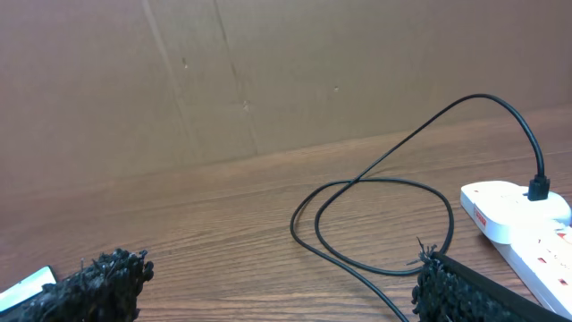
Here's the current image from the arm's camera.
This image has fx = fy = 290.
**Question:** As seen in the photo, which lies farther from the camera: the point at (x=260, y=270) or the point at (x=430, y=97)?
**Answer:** the point at (x=430, y=97)

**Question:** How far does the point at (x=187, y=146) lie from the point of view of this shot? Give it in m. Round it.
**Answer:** 0.68 m

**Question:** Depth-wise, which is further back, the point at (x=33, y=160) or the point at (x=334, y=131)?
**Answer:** the point at (x=33, y=160)

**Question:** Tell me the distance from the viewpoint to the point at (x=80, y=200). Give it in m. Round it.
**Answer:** 0.67 m

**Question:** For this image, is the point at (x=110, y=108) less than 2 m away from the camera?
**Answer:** yes

